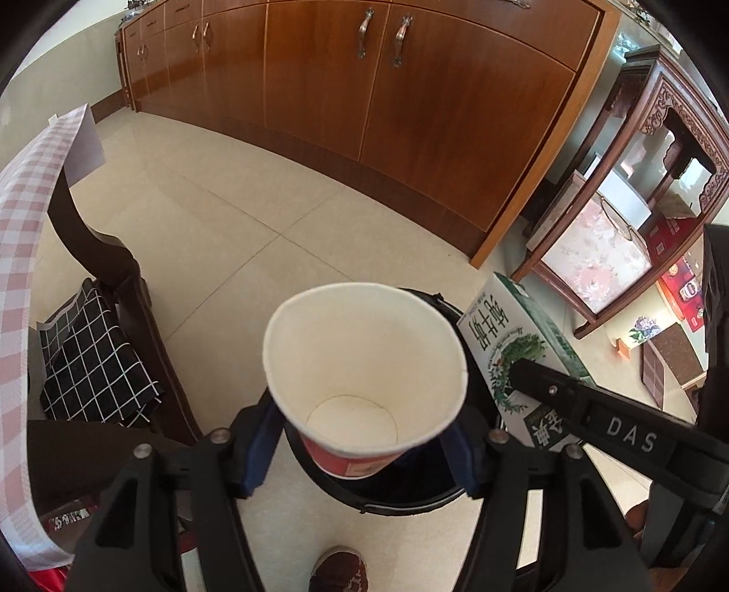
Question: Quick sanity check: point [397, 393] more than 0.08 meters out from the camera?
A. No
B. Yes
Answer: B. Yes

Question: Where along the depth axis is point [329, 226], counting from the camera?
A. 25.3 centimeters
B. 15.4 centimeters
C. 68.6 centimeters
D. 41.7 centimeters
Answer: C. 68.6 centimeters

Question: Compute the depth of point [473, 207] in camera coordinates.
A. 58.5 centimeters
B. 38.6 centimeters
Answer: A. 58.5 centimeters

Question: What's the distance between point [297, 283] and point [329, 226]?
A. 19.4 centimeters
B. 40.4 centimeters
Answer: A. 19.4 centimeters

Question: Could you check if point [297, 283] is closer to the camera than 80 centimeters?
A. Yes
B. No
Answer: A. Yes

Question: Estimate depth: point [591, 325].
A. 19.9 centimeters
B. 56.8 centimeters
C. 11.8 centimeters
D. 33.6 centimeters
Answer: B. 56.8 centimeters

